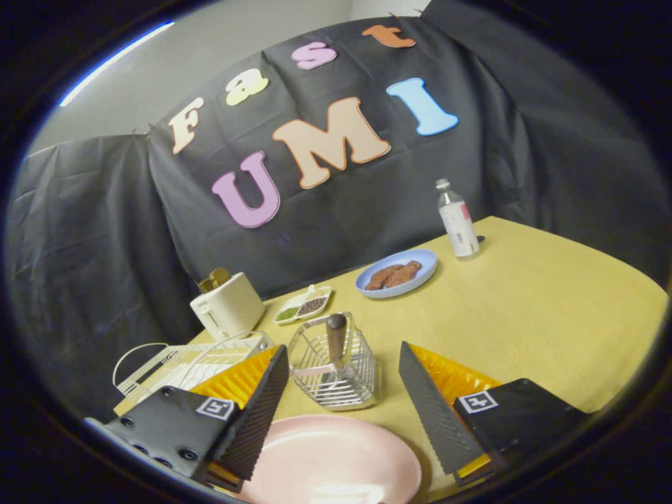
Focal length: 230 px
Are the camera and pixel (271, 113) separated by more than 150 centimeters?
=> nope
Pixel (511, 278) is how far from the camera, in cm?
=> The camera is 29 centimeters from pixel (511, 278).
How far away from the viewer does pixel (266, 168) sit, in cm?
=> Its depth is about 83 centimeters.
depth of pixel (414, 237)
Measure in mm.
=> Somewhere near 762 millimeters.
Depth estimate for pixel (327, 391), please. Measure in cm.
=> It's about 20 centimeters away.
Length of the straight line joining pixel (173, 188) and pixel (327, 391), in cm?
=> Roughly 127 centimeters.
